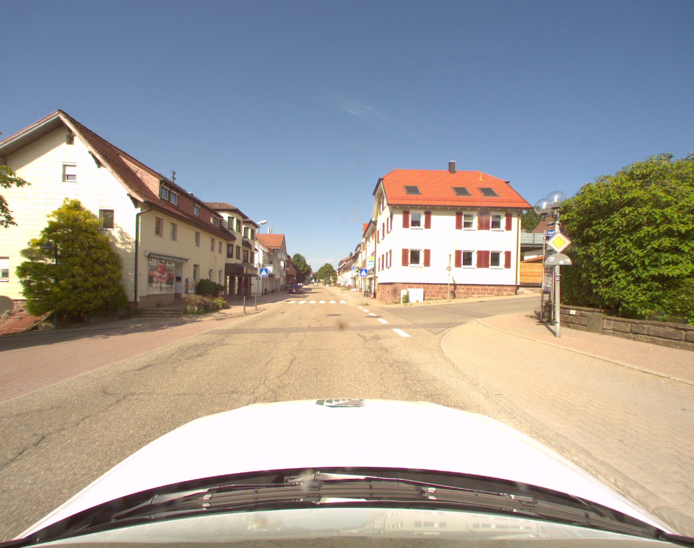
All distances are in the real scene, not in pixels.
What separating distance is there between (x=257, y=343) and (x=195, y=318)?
28.1 feet

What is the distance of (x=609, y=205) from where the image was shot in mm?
7677

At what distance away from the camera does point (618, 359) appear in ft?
18.7

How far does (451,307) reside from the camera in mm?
17215

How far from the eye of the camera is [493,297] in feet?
70.7

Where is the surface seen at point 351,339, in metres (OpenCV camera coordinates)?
(0.09, 1.82, 8.29)

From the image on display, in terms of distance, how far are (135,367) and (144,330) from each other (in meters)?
7.00

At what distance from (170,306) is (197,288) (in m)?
5.43

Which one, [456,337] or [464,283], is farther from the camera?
[464,283]

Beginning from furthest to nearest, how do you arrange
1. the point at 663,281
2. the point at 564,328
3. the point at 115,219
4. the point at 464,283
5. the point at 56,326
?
the point at 464,283 > the point at 115,219 > the point at 56,326 > the point at 564,328 > the point at 663,281

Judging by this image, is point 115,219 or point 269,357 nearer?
point 269,357

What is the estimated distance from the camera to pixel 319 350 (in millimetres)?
6885

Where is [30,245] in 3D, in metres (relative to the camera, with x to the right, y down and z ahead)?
(-17.10, -1.50, 15.40)

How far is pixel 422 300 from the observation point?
72.5ft

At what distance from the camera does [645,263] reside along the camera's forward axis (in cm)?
721

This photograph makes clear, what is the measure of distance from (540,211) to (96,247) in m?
19.5

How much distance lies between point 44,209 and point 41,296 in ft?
16.8

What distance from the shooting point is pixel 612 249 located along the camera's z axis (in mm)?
7760

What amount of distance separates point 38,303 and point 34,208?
559 centimetres

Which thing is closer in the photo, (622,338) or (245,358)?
(245,358)

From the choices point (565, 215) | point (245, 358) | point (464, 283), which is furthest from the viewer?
point (464, 283)

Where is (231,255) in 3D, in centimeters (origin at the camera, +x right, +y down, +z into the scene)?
(-1256, -189, 3183)

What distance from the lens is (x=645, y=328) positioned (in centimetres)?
734
